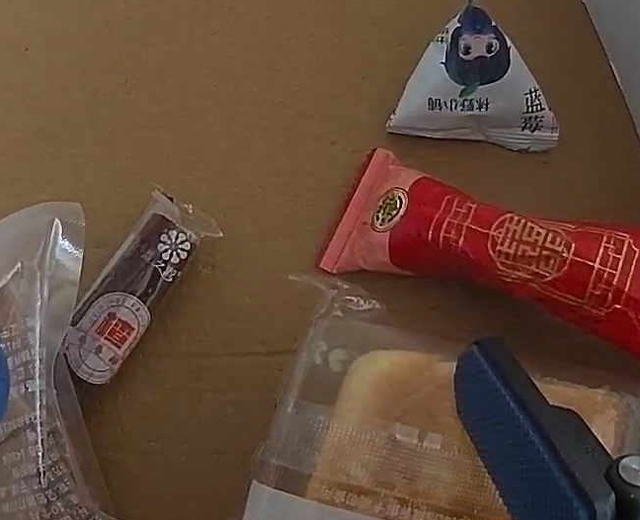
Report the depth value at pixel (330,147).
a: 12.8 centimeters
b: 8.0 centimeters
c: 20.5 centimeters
c
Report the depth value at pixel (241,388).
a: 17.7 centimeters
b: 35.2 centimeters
a
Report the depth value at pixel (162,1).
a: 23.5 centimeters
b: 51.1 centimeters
a
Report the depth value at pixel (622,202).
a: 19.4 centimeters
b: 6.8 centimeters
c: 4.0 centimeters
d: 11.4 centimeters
a
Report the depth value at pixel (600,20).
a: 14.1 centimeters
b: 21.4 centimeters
b
